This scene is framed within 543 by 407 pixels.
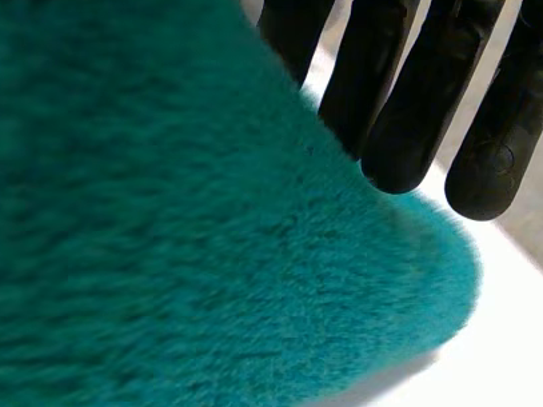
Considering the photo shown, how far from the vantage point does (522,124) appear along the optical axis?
0.377 feet

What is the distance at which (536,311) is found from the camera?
0.379 m

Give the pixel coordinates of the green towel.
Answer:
[164,291]

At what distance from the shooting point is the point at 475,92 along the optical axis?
624mm

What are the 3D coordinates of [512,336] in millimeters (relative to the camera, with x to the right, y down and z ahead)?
(140, 78, 294)

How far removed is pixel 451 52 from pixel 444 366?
0.465ft

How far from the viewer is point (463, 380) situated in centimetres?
21.1

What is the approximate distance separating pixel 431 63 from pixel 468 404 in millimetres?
143

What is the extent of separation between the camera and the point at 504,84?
117 mm

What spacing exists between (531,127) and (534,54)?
0.016 m

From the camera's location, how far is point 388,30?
0.126 meters

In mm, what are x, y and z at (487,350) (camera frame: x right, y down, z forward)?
(108, 73, 253)

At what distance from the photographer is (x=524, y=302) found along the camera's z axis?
37.7 centimetres

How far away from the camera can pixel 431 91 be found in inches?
4.74
